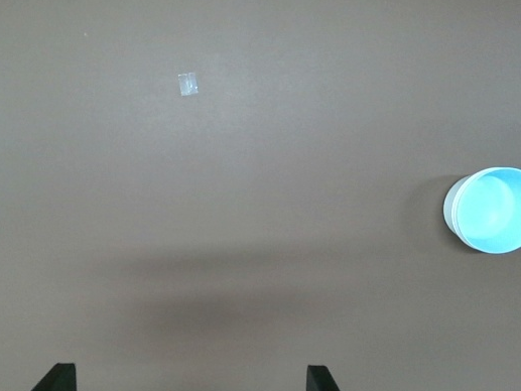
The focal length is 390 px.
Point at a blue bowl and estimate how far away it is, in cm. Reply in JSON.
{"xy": [497, 209], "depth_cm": 54.7}
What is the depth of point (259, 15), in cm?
53.2
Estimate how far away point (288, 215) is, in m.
0.571
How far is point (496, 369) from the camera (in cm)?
59.7
